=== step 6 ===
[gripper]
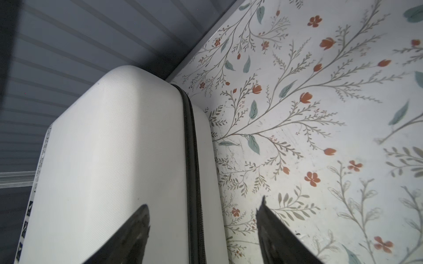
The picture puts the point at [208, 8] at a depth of 13.0 inches.
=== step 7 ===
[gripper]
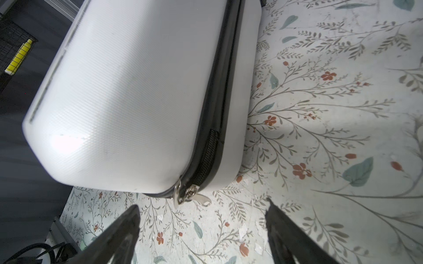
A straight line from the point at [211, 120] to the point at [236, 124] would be 2.4 inches long.
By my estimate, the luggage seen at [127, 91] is 3.4 inches from the camera.
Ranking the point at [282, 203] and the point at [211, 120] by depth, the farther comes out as the point at [282, 203].
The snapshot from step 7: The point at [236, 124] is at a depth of 7.3 inches.
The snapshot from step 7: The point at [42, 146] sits 3.3 inches from the camera.
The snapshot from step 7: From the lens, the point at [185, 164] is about 4.8 inches away.
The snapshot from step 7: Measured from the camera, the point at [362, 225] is 5.5 inches away.
